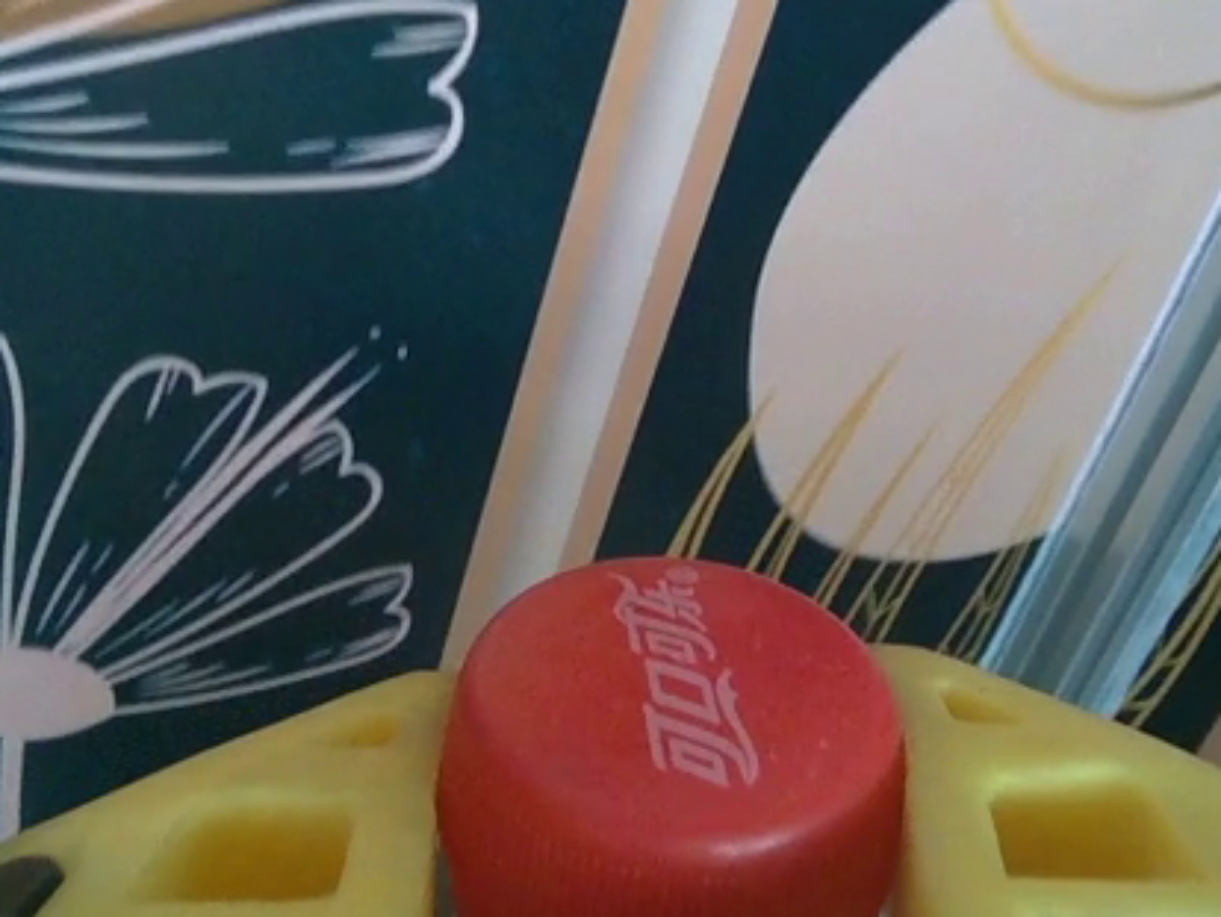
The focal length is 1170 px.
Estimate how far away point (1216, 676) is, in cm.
44.7
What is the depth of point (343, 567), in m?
0.331
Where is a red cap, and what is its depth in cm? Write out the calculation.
Position in the image: (673, 788)
Edges: (440, 778), (903, 778)
Size in the image = 903 - 440 = 463 px
Real size: about 2.9 cm
Distance from the camera = focal length * real size / size in the image = 1170 * 2.9 / 463 = 7.3 cm
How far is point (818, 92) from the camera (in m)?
0.322
